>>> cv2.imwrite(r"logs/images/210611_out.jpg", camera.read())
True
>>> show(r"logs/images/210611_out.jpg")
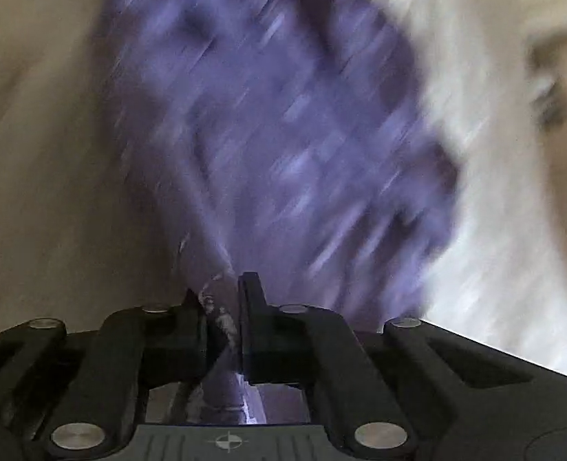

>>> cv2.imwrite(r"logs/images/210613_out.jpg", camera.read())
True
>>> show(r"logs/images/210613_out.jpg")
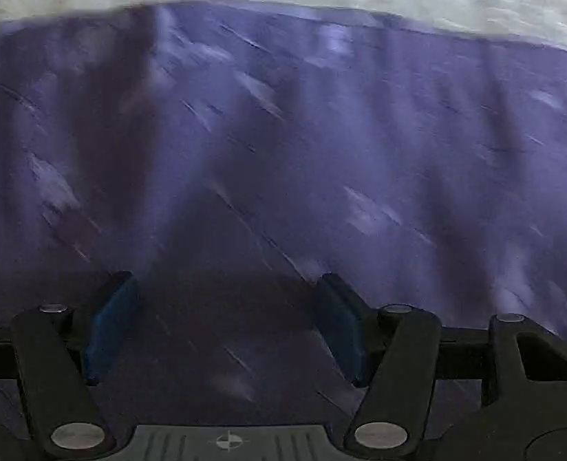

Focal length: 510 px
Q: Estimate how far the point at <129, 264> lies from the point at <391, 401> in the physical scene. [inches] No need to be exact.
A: 4 inches.
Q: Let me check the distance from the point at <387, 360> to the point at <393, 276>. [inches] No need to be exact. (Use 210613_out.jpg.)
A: 3 inches.
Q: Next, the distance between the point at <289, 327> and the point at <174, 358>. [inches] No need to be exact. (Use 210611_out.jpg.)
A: 1 inch.
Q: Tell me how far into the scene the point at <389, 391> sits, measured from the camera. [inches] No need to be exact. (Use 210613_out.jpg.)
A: 3 inches.
